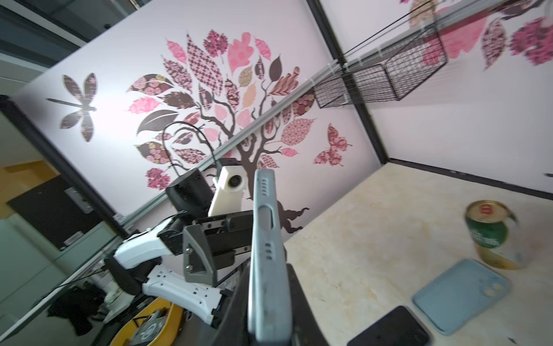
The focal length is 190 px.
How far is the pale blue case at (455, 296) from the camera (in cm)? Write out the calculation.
Real size: about 15.1 cm
Opposite edges: (426, 317), (492, 271)
Size in the image = sqrt((492 - 426)^2 + (317 - 271)^2) = 80 px
Depth = focal length * real size / size in the image = 190 * 15.1 / 80 = 35.9 cm
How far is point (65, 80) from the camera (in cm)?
63.4
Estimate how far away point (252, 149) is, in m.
0.784
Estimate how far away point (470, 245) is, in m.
0.427
